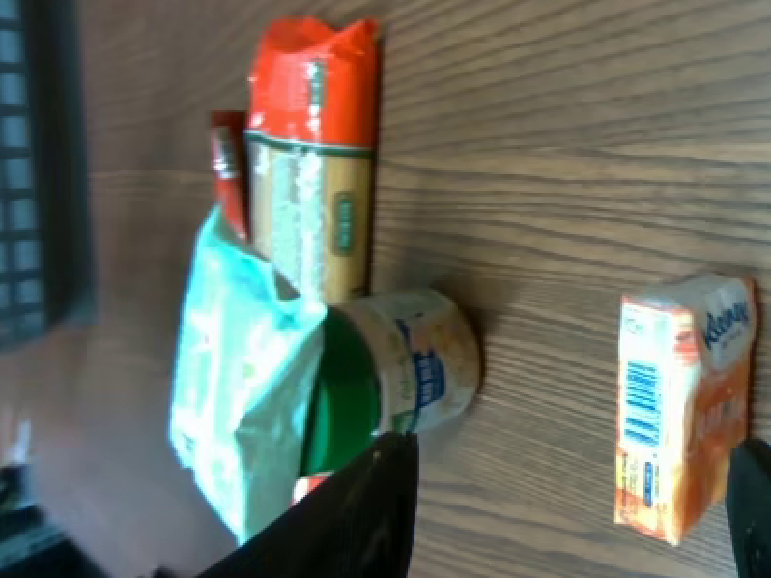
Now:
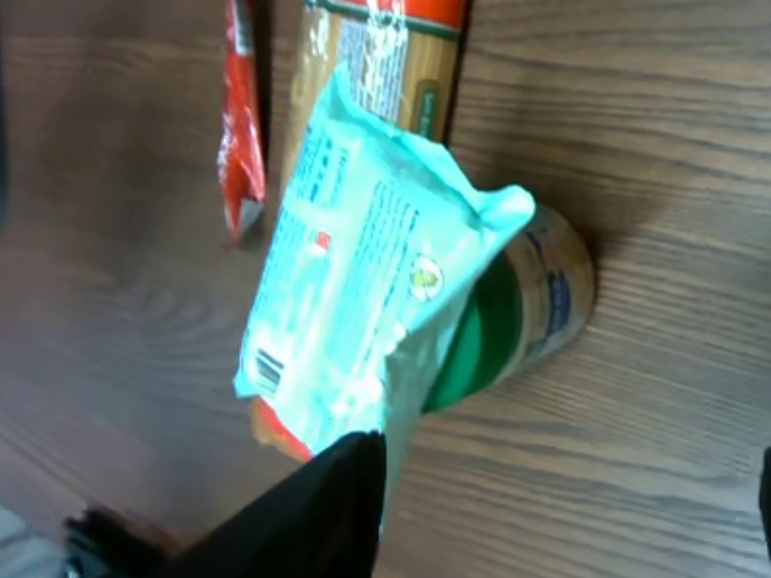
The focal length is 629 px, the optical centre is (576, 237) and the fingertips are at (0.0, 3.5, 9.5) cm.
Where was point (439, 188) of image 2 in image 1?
[264, 297]
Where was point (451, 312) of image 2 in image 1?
[290, 394]
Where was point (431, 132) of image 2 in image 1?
[353, 234]
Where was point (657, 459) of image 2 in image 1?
[544, 516]
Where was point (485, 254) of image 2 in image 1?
[289, 349]
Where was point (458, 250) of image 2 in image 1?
[270, 347]
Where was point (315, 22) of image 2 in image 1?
[257, 155]
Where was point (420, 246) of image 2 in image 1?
[249, 345]
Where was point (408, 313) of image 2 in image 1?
[245, 398]
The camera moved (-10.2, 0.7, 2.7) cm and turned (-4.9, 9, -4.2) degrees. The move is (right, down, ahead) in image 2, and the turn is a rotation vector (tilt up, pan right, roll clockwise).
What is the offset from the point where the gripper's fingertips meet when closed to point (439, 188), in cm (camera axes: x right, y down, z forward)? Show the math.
Match in image 1: (264, 297)
Lens distortion: small
Without the rotation = (264, 297) rotated by (4.9, -9, 4.2) degrees = (129, 217)
Shift in x = 129 - 439 = -310 px
Pixels from centre = 129 - 576 = -447 px
Depth = (focal length * move right - pixels from centre * move ahead) / shift = (629 * (-10.2) - (-447) * 2.7) / (-310) = (-6415.8 - (-1206.9)) / (-310) = -5208.9 / (-310) = 16.8 cm
Right of the camera = (x - centre x) * depth / focal length = (439 - 576) * 16.8 / 629 = -3.7 cm
Down from the camera = (y - centre y) * depth / focal length = (188 - 237) * 16.8 / 629 = -1.3 cm
Offset = (right, down, depth) - fingertips = (-3.7, -1.3, 16.8) - (0.0, 3.5, 9.5) = (-3.7, -4.8, 7.3) cm
Between the fingers? no
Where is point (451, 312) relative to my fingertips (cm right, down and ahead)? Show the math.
Match in image 1: (290, 394)
Lens distortion: small
Without the rotation = (290, 394) rotated by (4.9, -9, 4.2) degrees = (157, 323)
Shift in x = 157 - 451 = -294 px
Pixels from centre = 157 - 576 = -419 px
Depth = (focal length * move right - pixels from centre * move ahead) / shift = (629 * (-10.2) - (-419) * 2.7) / (-294) = (-6415.8 - (-1131.3)) / (-294) = -5284.5 / (-294) = 18.0 cm
Right of the camera = (x - centre x) * depth / focal length = (451 - 576) * 18.0 / 629 = -3.6 cm
Down from the camera = (y - centre y) * depth / focal length = (312 - 237) * 18.0 / 629 = 2.1 cm
Offset = (right, down, depth) - fingertips = (-3.6, 2.1, 18.0) - (0.0, 3.5, 9.5) = (-3.6, -1.4, 8.5) cm
Between the fingers? no
